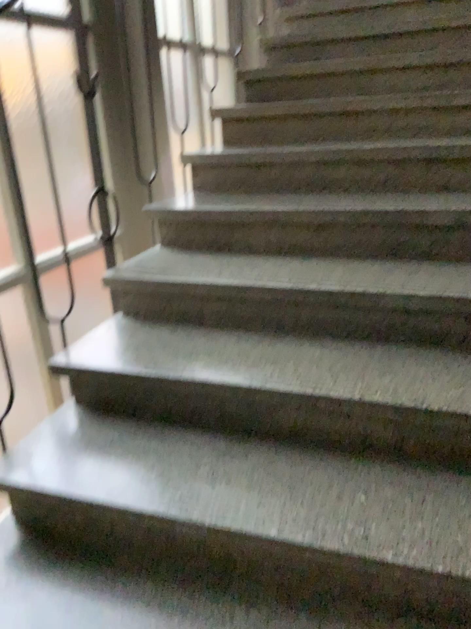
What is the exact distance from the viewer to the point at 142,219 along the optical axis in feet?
8.36

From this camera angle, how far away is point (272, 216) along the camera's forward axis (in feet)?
5.88

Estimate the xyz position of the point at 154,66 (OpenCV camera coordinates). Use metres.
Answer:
(-0.36, -1.10, 2.39)

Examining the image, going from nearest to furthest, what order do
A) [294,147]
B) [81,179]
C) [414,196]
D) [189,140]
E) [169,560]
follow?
[169,560]
[414,196]
[294,147]
[81,179]
[189,140]

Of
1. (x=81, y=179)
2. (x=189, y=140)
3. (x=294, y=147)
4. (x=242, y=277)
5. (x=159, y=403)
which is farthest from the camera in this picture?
(x=189, y=140)

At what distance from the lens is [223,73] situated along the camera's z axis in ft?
9.61

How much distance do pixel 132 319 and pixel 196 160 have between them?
2.55 ft

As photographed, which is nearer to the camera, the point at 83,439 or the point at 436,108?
the point at 83,439

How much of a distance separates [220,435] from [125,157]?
1.57 meters

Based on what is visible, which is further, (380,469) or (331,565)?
(380,469)

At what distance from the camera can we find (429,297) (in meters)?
1.40

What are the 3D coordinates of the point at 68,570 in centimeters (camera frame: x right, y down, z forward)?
(-37, 59, 118)

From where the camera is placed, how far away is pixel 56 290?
2.09 meters

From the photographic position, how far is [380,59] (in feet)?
7.80

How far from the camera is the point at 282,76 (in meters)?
2.47

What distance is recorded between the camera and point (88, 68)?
2.36 meters

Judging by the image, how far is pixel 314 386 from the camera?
4.19ft

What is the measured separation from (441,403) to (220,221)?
3.29 feet

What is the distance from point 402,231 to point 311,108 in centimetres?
84

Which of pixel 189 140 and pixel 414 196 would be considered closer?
pixel 414 196

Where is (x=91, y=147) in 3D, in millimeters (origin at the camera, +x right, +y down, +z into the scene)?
(-679, -755, 2479)

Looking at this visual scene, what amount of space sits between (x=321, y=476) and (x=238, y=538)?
0.23m

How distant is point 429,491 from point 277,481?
1.07 feet
